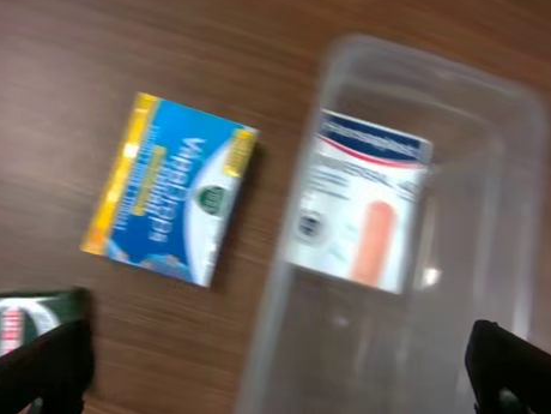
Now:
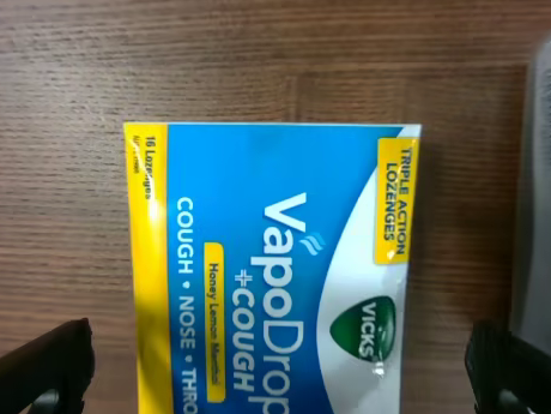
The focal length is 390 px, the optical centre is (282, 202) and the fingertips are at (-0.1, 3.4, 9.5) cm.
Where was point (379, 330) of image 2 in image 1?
[217, 201]
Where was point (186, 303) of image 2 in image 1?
[140, 166]
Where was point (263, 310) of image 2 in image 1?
[172, 179]
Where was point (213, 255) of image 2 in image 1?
[158, 151]
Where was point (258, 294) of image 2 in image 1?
[172, 172]
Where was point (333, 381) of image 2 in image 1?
[192, 218]
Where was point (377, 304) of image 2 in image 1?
[219, 190]
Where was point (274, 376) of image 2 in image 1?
[168, 210]
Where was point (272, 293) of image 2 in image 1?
[179, 173]
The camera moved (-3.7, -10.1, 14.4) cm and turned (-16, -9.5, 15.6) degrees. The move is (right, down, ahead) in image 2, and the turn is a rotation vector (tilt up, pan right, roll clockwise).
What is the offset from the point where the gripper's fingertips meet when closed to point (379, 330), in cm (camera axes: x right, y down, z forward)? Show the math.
In image 1: (217, 201)
Lens distortion: small
Corrected for the turn = (217, 201) rotated by (16, 9.5, -15.6) degrees = (268, 100)
Parallax in y = 100 - 330 = -230 px
Pixels from centre = 100 - 202 = -102 px
Depth = (focal length * move down - pixels from centre * move ahead) / parallax = (390 * (-10.1) - (-102) * 14.4) / (-230) = (-3939 - (-1468.8)) / (-230) = -2470.2 / (-230) = 10.7 cm
Right of the camera = (x - centre x) * depth / focal length = (379 - 282) * 10.7 / 390 = 2.7 cm
Down from the camera = (y - centre y) * depth / focal length = (330 - 202) * 10.7 / 390 = 3.5 cm
Offset = (right, down, depth) - fingertips = (2.7, 3.5, 10.7) - (-0.1, 3.4, 9.5) = (2.8, 0.1, 1.2) cm
Between the fingers? maybe
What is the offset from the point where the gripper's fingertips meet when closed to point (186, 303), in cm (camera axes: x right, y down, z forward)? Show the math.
In image 1: (140, 166)
Lens distortion: small
Corrected for the turn = (140, 166) rotated by (16, 9.5, -15.6) degrees = (185, 88)
Parallax in y = 88 - 303 = -215 px
Pixels from centre = 88 - 202 = -114 px
Depth = (focal length * move down - pixels from centre * move ahead) / parallax = (390 * (-10.1) - (-114) * 14.4) / (-215) = (-3939 - (-1641.6)) / (-215) = -2297.4 / (-215) = 10.7 cm
Right of the camera = (x - centre x) * depth / focal length = (186 - 282) * 10.7 / 390 = -2.6 cm
Down from the camera = (y - centre y) * depth / focal length = (303 - 202) * 10.7 / 390 = 2.8 cm
Offset = (right, down, depth) - fingertips = (-2.6, 2.8, 10.7) - (-0.1, 3.4, 9.5) = (-2.5, -0.6, 1.2) cm
Between the fingers? maybe
